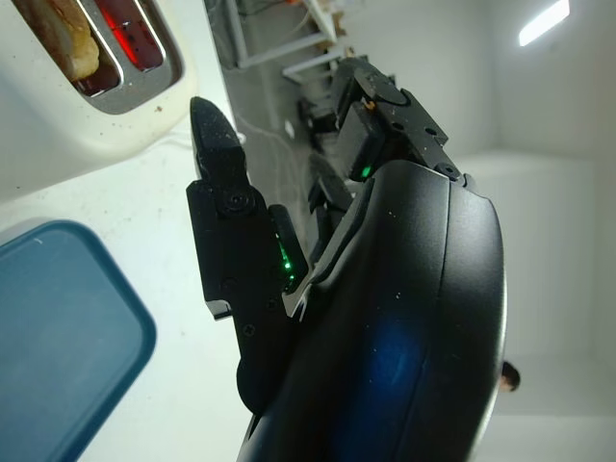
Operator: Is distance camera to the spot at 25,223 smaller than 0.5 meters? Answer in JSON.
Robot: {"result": true}
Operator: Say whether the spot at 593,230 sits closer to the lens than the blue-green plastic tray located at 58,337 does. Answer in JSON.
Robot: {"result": false}
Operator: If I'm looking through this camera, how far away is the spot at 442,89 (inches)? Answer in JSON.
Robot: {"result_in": 120.7}
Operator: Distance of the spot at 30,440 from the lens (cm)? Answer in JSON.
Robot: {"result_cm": 19.7}
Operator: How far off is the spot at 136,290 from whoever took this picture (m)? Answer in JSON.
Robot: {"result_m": 0.305}
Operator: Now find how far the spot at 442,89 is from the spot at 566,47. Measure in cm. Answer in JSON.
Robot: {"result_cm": 102.8}
